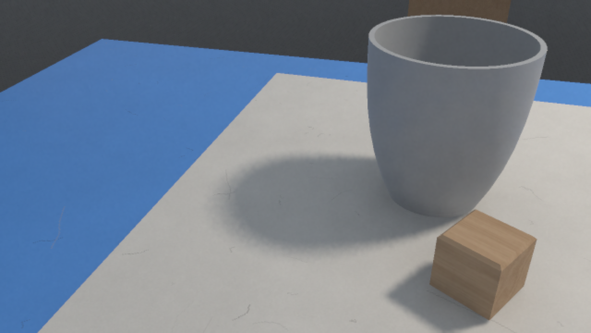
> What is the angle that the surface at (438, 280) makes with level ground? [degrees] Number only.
90
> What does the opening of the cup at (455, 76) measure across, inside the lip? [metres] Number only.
0.07
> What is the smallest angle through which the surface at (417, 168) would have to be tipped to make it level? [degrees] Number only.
77
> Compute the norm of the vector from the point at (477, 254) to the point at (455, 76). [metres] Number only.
0.07
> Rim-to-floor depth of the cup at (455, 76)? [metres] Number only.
0.08
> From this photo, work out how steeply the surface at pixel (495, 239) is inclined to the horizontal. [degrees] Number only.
0
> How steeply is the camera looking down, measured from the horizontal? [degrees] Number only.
31
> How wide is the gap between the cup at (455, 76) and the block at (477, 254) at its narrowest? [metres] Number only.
0.02
